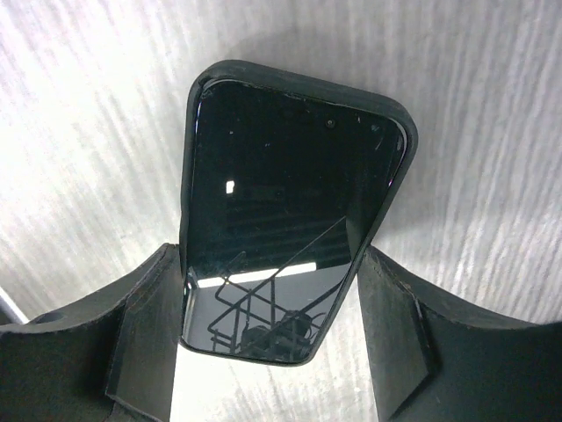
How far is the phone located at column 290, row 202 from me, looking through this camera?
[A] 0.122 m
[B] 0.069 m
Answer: [A]
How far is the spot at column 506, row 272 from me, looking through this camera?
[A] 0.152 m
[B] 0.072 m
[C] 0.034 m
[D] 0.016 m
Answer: [A]
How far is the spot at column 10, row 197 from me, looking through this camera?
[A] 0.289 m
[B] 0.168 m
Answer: [B]
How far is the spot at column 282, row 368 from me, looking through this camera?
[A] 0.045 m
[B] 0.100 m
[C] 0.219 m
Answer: [C]
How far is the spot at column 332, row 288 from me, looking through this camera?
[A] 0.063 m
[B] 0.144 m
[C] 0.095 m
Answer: [B]
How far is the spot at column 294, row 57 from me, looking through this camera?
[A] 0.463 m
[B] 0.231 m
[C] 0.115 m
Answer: [C]
